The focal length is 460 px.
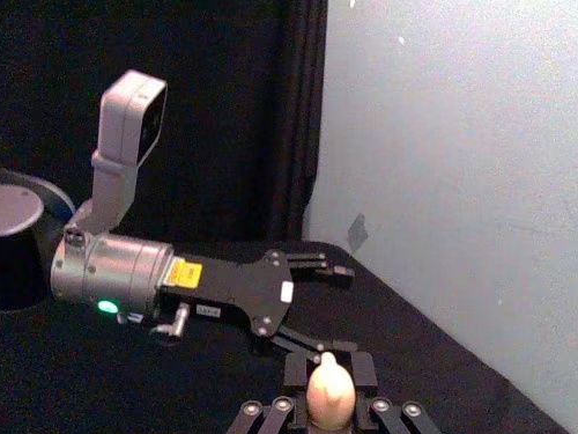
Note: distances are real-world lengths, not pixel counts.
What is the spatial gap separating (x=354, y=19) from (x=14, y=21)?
57.1 cm

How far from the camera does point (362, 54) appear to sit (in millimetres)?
790

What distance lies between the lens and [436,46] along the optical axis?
2.000 ft

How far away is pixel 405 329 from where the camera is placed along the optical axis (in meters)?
0.582

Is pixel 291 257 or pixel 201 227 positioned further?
pixel 201 227

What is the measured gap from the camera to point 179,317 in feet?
1.062

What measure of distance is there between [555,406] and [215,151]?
72.6 centimetres

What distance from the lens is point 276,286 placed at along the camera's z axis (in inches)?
13.73

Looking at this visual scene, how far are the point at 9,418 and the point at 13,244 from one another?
0.559 ft

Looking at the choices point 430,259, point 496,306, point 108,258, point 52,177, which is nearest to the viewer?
point 108,258

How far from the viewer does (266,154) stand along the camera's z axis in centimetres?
97.8

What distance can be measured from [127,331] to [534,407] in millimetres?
444

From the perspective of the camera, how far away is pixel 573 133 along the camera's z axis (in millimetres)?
423

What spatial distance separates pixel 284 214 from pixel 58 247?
68.3 centimetres

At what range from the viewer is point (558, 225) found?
0.440 m

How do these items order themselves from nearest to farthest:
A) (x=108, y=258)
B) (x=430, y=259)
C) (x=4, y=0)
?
(x=108, y=258) → (x=430, y=259) → (x=4, y=0)

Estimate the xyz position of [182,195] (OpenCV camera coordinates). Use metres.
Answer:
(-0.218, -0.045, 0.941)

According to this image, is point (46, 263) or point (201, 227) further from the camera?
point (201, 227)

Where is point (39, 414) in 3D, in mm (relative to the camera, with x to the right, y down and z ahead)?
(-212, 168, 390)

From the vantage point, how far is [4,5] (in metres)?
0.752

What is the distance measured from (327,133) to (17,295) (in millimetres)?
684

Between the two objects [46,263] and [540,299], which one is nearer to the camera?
[46,263]

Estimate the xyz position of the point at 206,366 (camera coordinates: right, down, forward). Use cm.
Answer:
(-8.6, 15.7, 47.8)
